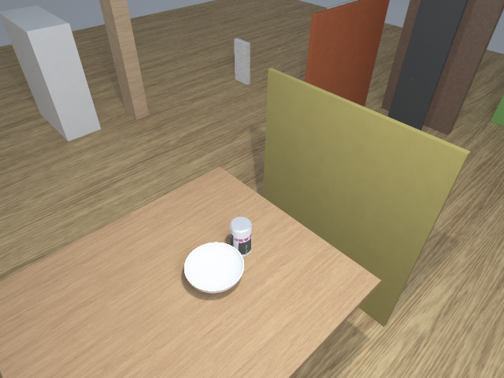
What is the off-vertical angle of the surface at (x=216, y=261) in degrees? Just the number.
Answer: 54
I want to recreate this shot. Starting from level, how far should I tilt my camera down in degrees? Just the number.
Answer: 41
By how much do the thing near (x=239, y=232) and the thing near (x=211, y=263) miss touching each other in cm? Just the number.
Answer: 1
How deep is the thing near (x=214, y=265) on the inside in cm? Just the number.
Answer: 5
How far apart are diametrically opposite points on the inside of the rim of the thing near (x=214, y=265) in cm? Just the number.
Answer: 17
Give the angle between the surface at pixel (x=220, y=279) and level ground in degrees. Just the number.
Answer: 0
